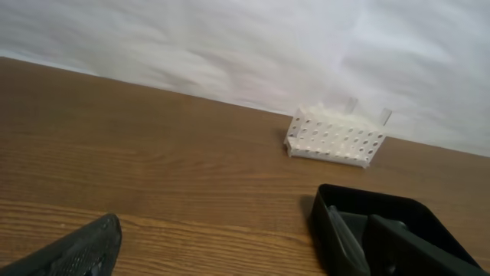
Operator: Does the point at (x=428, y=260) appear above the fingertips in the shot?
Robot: No.
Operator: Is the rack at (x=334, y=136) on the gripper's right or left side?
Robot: Right.
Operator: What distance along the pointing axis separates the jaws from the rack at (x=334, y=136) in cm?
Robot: 36.5 cm.
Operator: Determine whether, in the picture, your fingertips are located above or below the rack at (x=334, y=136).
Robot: Below.
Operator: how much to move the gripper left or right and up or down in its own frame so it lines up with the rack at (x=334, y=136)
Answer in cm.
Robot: Right 17.3 cm / down 13.4 cm.
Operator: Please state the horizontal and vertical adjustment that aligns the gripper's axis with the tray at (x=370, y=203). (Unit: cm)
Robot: Right 19.3 cm / down 18.1 cm.
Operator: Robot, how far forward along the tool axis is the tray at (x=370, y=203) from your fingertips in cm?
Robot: 22.8 cm.
